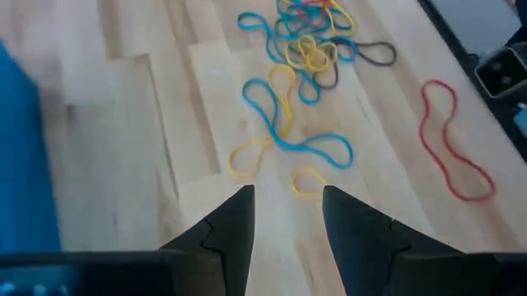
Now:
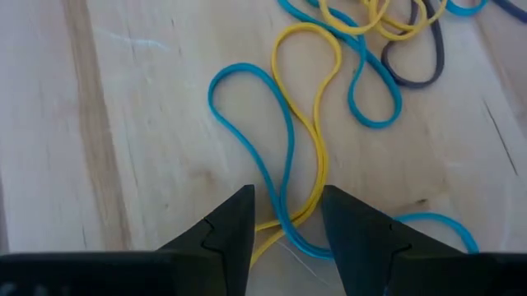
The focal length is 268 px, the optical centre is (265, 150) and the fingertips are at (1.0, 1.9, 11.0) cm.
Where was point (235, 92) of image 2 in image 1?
[252, 90]
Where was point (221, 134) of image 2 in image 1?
[248, 106]
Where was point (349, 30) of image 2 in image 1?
[298, 67]
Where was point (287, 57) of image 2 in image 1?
[274, 77]
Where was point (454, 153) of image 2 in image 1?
[343, 114]
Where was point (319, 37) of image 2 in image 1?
[286, 70]
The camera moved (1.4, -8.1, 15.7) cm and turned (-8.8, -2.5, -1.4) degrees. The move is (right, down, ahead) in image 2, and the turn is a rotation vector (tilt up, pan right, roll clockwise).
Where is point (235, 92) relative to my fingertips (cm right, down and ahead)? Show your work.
Same point in image 1: (252, 90)
Lens distortion: small
Without the rotation = (252, 90) rotated by (8.8, 2.5, 1.4) degrees = (265, 45)
Parallax in y = 45 - 92 = -47 px
Pixels from centre = 45 - 150 = -105 px
Depth = (focal length * move down - pixels from centre * move ahead) / parallax = (268 * (-8.1) - (-105) * 15.7) / (-47) = (-2170.8 - (-1648.5)) / (-47) = -522.3 / (-47) = 11.1 cm
Right of the camera = (x - centre x) * depth / focal length = (235 - 265) * 11.1 / 268 = -1.2 cm
Down from the camera = (y - centre y) * depth / focal length = (92 - 150) * 11.1 / 268 = -2.4 cm
From the fingertips = (right, down, depth) - fingertips = (-1.2, -2.4, 11.1) - (1.0, 1.9, 11.0) = (-2.2, -4.3, 0.1) cm
If I closed now, would that point be between the fingertips? no
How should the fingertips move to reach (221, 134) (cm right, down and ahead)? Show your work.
Same point in image 1: (248, 106)
Lens distortion: small
Without the rotation = (248, 106) rotated by (8.8, 2.5, 1.4) degrees = (261, 62)
Parallax in y = 62 - 134 = -72 px
Pixels from centre = 62 - 150 = -88 px
Depth = (focal length * move down - pixels from centre * move ahead) / parallax = (268 * (-8.1) - (-88) * 15.7) / (-72) = (-2170.8 - (-1381.6)) / (-72) = -789.2 / (-72) = 11.0 cm
Right of the camera = (x - centre x) * depth / focal length = (221 - 265) * 11.0 / 268 = -1.8 cm
Down from the camera = (y - centre y) * depth / focal length = (134 - 150) * 11.0 / 268 = -0.7 cm
From the fingertips = (right, down, depth) - fingertips = (-1.8, -0.7, 11.0) - (1.0, 1.9, 11.0) = (-2.8, -2.6, 0.0) cm
If I closed now, would that point be between the fingertips? no
